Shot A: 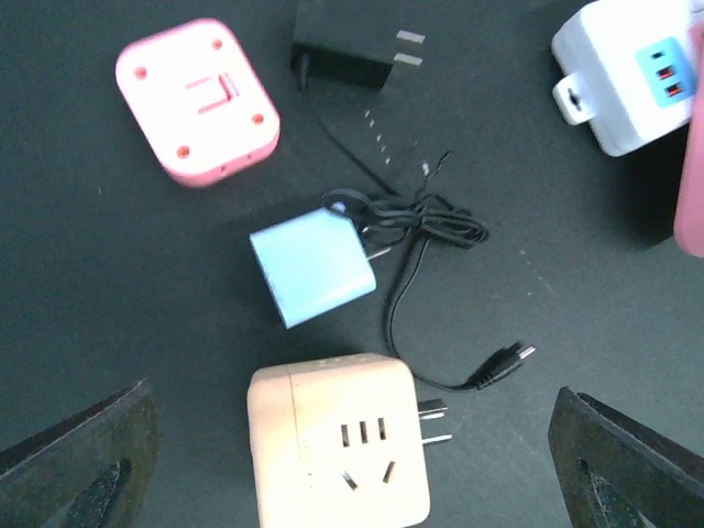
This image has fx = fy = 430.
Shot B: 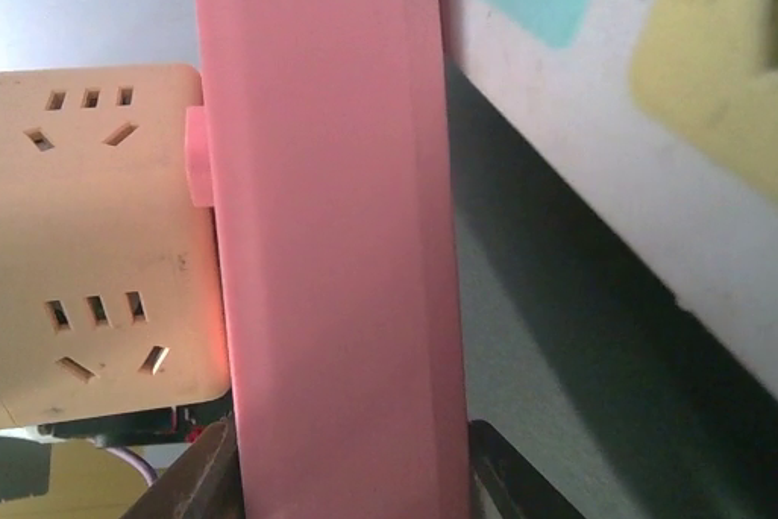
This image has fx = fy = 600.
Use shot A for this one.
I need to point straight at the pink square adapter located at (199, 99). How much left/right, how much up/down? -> 2.8 inches left / 2.2 inches up.
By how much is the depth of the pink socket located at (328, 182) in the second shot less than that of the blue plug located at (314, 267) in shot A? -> 4.2 inches.
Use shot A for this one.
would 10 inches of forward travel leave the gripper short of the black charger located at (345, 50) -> No.
